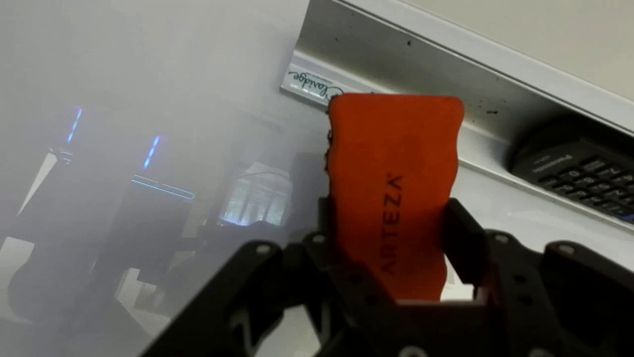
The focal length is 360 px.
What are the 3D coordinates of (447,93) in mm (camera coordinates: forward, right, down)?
(219, 77, -52)

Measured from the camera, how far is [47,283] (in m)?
0.196

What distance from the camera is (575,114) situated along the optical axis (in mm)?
202

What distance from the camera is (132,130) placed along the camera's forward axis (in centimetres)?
21.0

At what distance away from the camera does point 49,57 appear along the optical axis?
204mm

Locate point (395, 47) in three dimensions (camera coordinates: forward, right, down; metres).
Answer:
(0.197, 0.041, -0.071)

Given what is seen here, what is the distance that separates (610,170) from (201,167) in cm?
23.7

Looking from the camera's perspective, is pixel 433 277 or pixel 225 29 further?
pixel 225 29

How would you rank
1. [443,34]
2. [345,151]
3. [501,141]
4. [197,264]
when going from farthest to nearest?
1. [501,141]
2. [197,264]
3. [443,34]
4. [345,151]

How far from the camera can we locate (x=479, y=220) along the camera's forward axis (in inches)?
9.78

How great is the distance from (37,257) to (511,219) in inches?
11.46

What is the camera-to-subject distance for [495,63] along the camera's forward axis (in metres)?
0.189

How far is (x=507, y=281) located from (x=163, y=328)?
7.44 inches

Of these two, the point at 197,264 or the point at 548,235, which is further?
the point at 548,235

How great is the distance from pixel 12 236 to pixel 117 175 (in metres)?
0.060

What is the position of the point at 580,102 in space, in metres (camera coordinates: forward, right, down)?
(0.196, 0.140, -0.041)

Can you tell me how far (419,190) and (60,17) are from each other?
0.219 m

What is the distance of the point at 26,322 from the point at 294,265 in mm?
172

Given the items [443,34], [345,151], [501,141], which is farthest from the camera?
[501,141]

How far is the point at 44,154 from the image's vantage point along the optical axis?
200mm

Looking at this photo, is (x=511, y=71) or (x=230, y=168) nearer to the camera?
(x=511, y=71)

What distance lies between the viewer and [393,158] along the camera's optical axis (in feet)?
0.492

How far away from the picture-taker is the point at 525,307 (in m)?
0.085
